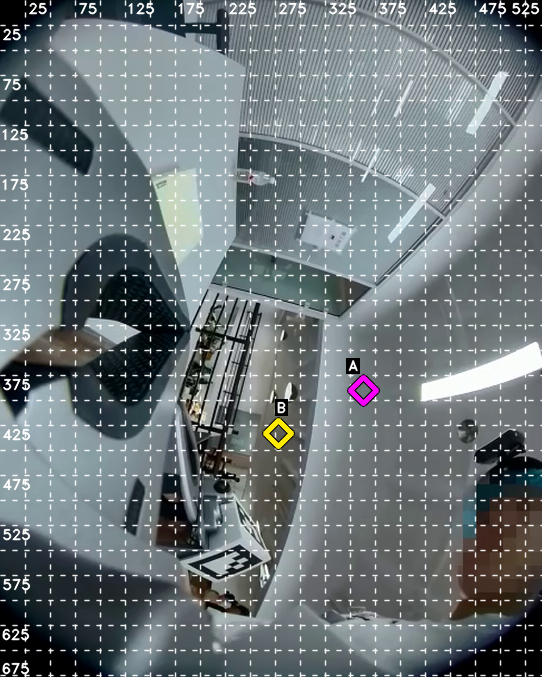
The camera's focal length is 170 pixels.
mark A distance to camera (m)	2.47
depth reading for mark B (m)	4.97
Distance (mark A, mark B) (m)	3.55
